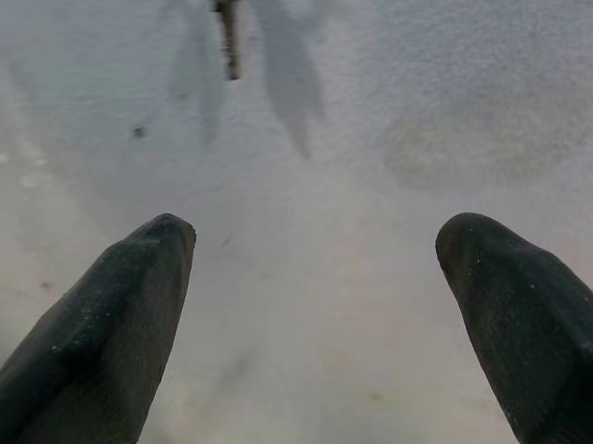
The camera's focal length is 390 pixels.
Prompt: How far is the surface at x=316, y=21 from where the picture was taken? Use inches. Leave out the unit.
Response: 5.6

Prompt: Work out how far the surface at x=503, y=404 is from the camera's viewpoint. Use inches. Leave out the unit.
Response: 3.0

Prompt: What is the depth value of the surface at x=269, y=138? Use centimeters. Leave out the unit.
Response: 17.6

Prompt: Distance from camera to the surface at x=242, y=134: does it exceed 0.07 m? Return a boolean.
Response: True

